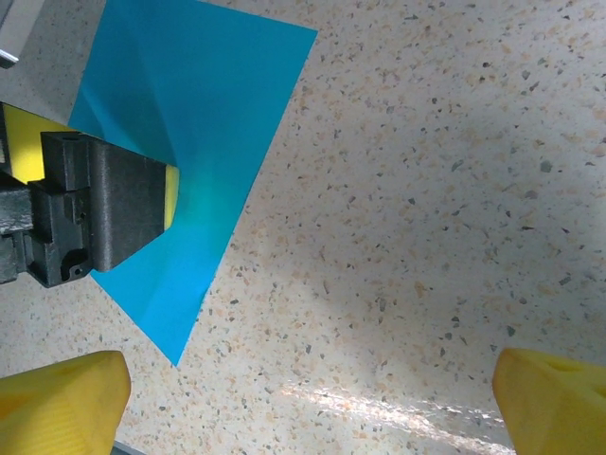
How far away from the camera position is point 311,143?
0.572 feet

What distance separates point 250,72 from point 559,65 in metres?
0.14

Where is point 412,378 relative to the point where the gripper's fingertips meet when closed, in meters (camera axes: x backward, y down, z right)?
(-0.052, 0.023, 0.041)

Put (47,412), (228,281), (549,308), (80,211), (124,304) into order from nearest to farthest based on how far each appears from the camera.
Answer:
(47,412), (549,308), (80,211), (228,281), (124,304)

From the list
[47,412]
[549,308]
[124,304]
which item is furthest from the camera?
[124,304]

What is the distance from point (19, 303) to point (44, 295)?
4.4 cm

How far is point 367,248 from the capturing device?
157mm

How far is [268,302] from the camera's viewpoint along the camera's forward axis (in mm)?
182

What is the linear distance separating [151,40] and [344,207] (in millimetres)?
182

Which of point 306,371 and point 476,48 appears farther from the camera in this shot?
point 306,371

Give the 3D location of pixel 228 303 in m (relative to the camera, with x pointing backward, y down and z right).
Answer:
(-0.195, 0.038, -0.040)

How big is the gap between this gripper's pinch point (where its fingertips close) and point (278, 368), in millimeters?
90

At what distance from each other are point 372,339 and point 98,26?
29.7 cm

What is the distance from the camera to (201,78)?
215 millimetres

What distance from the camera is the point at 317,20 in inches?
6.92

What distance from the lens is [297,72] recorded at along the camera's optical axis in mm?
180

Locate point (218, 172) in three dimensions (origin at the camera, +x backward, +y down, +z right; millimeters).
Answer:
(-204, -32, -47)

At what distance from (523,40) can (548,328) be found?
10.1 centimetres

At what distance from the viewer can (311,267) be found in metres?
0.17

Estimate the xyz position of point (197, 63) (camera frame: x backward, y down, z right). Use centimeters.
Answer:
(-21.7, -9.9, -6.3)

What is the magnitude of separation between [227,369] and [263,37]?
174 millimetres

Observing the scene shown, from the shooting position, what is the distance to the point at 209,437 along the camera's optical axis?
0.20 metres

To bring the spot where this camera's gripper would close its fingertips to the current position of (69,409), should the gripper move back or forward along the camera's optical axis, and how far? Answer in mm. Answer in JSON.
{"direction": "back", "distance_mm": 20}

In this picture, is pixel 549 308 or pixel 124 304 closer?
pixel 549 308

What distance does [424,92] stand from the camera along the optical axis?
0.486ft

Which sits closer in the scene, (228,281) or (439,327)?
(439,327)

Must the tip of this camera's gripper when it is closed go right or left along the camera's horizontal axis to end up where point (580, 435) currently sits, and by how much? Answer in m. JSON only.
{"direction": "right", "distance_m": 0.048}
